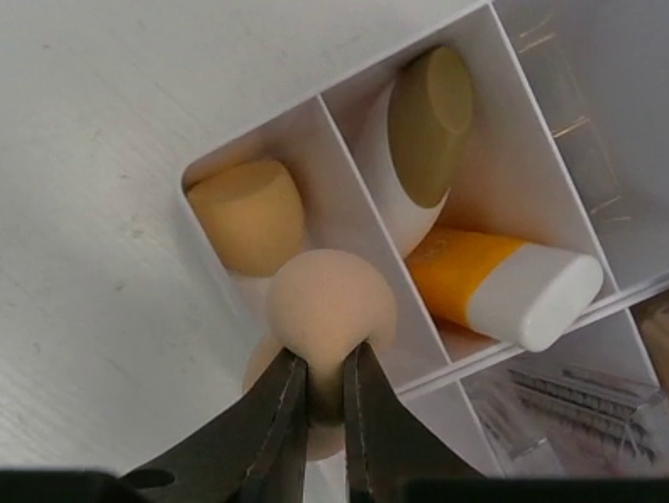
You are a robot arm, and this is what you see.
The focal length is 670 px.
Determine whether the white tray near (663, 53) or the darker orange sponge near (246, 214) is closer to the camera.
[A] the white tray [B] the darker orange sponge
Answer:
[A]
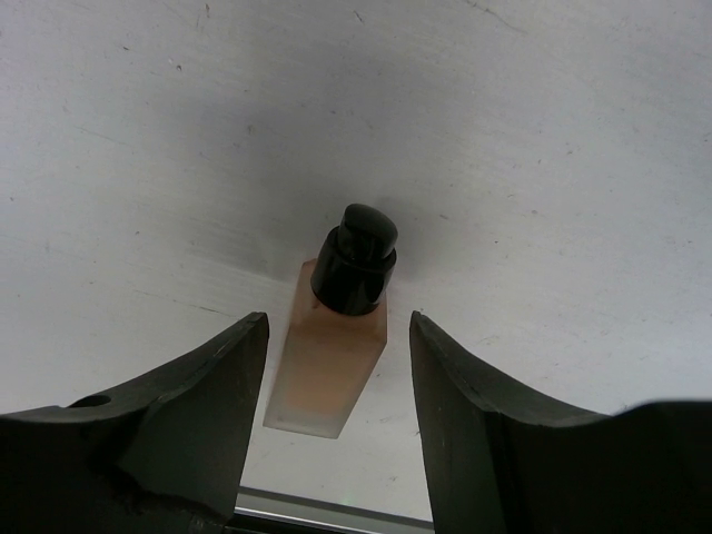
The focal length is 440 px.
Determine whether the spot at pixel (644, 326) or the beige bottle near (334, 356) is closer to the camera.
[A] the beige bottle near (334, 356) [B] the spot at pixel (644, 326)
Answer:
[A]
